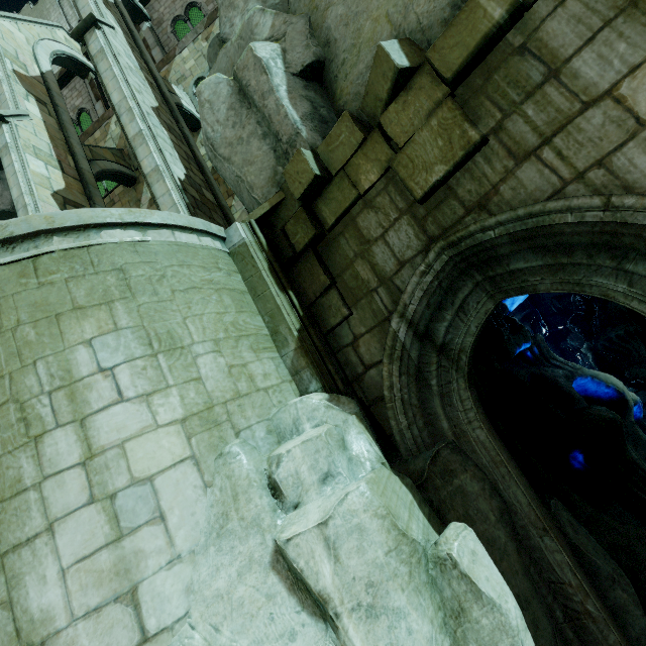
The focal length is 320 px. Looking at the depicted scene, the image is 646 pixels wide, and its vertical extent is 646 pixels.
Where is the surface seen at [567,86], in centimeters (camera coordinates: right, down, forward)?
(240, -232, 317)

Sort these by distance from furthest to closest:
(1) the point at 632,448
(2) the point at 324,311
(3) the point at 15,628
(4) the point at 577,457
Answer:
(1) the point at 632,448, (4) the point at 577,457, (2) the point at 324,311, (3) the point at 15,628

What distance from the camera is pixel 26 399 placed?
3.05 meters

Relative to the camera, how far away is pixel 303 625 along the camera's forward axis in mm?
2633

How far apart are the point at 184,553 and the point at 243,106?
669cm

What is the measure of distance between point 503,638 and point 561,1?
18.9 feet

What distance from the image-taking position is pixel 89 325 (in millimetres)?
3410

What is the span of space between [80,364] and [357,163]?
4217 millimetres

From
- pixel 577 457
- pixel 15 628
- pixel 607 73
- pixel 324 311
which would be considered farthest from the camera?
pixel 577 457

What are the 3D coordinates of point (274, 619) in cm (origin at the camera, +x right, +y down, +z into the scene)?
(-40, 244, 266)

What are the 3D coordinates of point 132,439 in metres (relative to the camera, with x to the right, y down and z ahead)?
(-1.82, 1.11, 3.09)

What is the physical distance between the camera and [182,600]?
271 centimetres

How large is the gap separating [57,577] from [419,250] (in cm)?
486

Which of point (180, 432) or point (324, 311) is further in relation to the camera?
point (324, 311)

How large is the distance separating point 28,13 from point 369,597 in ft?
126

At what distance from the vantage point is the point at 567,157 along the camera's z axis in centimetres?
323

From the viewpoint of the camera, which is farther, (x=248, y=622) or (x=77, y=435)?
(x=77, y=435)

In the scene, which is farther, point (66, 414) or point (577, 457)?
point (577, 457)

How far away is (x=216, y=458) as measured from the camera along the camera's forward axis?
3.28 metres

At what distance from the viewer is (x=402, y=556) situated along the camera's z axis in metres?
2.81

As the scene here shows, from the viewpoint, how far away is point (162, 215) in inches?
175

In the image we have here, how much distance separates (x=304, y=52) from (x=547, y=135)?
170 inches

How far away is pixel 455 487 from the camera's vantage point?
406 centimetres
